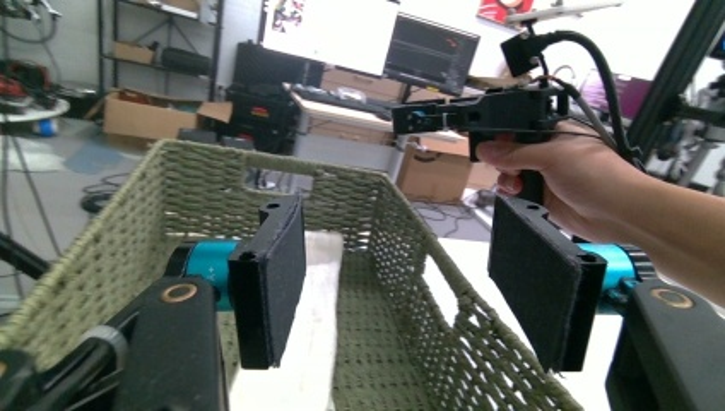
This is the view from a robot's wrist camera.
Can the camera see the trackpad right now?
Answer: No
